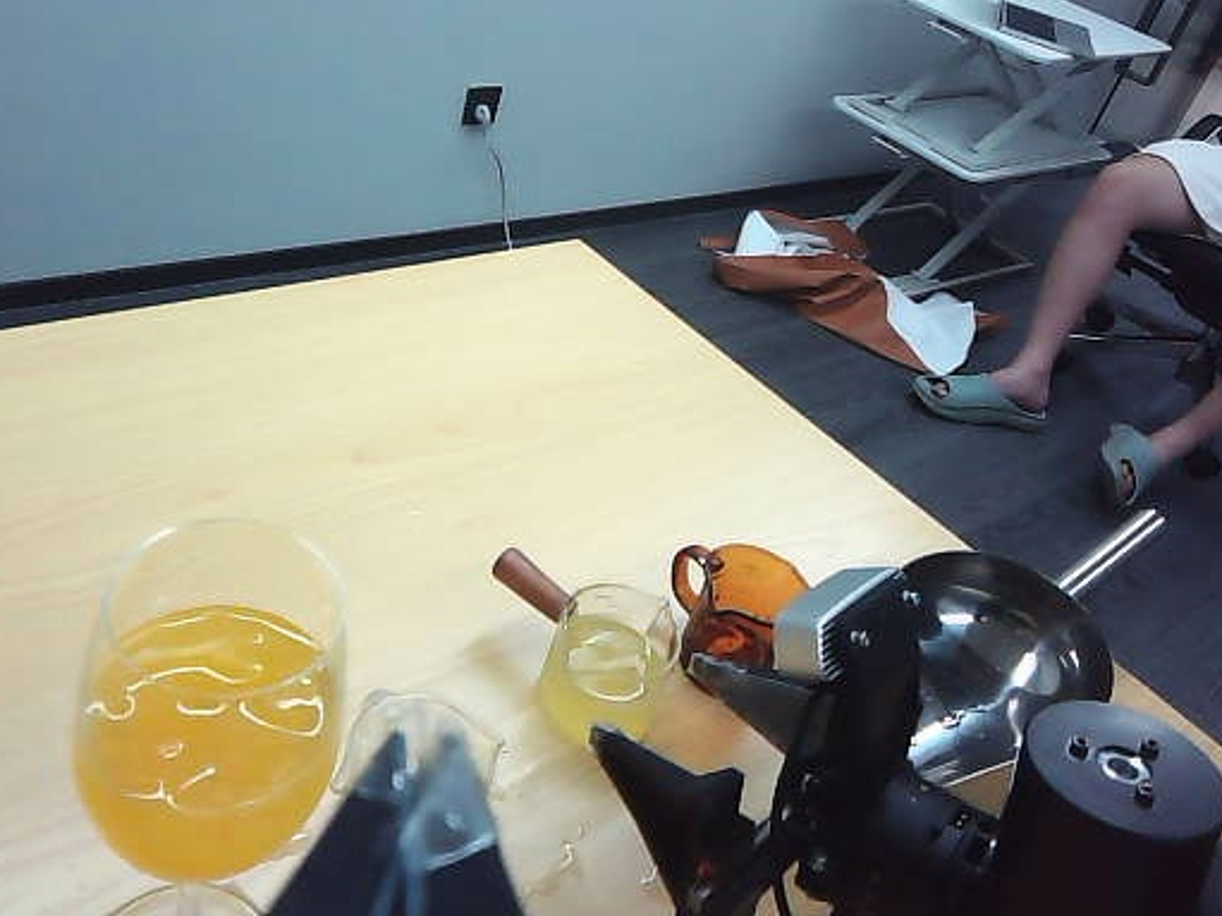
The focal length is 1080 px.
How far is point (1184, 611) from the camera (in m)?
2.095
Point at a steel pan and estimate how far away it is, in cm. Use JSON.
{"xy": [993, 642], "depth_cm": 61.5}
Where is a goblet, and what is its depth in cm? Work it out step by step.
Location: (209, 723)
Edge pixels: (77, 700), (343, 700)
Size in pixels = 343 - 77 = 266 px
True size ≈ 7.2 cm
Distance from the camera = focal length · true size / size in pixels = 1080 · 7.2 / 266 = 29.2 cm
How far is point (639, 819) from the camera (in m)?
0.444
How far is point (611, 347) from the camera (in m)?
0.851
